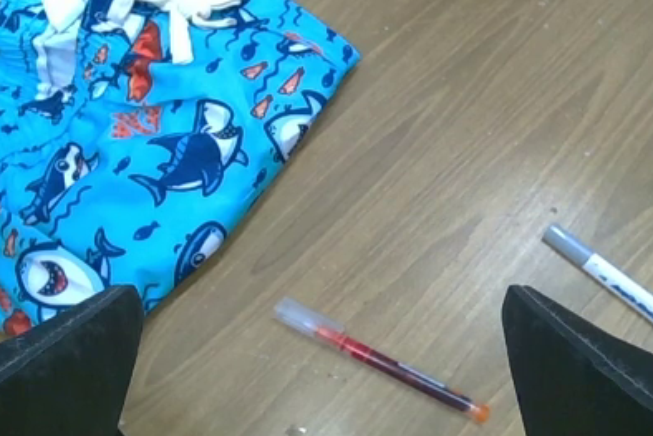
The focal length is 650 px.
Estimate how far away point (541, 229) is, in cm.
41.2
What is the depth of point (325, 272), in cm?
41.7
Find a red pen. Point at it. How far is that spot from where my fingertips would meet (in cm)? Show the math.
Where the fingertips would meet: at (319, 302), depth: about 14.9 cm
Red pen: at (289, 310), depth: about 40.4 cm
Ahead = object depth - fingertip depth = 40.4 - 14.9 = 25.5 cm
Right of the fingertips: about -3.0 cm
Down from the fingertips: about 3.8 cm
Straight-line distance = sqrt(ahead^2 + right^2 + down^2) = sqrt(25.5^2 + (-3.0)^2 + 3.8^2) = 26.0 cm
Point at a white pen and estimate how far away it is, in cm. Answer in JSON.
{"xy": [559, 237], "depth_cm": 40.0}
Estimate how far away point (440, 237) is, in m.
0.417
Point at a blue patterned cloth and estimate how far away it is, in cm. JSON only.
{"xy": [90, 136], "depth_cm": 43.8}
